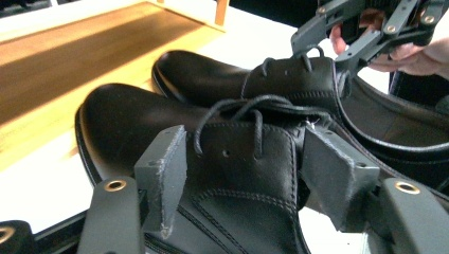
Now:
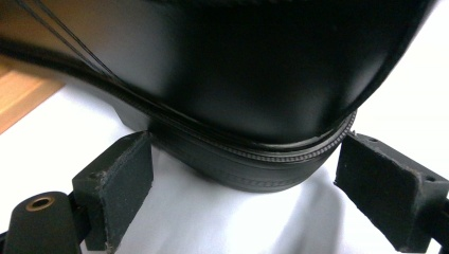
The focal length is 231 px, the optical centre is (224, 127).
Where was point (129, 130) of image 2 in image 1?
hidden
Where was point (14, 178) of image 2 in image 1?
[29, 215]
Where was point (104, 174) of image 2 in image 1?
on the gripper
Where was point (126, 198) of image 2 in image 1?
on the gripper
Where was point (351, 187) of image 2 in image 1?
on the gripper
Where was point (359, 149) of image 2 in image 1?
on the gripper
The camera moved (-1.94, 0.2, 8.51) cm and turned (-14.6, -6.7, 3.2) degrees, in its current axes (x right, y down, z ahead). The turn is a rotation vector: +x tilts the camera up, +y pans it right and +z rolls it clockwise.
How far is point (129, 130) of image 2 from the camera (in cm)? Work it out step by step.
In image 1: hidden, so can't triangulate
Estimated depth ~ 10.9 cm
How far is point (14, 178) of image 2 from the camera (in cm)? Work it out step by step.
In image 1: (29, 215)
Lens distortion: small
Without the rotation = (29, 215) rotated by (14.6, 6.7, -3.2) degrees = (84, 156)
Parallax in x = 84 - 14 = 70 px
Pixels from centre = 84 - 224 = -140 px
Depth = (focal length * move right - pixels from centre * move ahead) / parallax = (231 * (-1.94) - (-140) * 8.51) / 70 = (-448.14 - (-1191.4)) / 70 = 743.26 / 70 = 10.6 cm
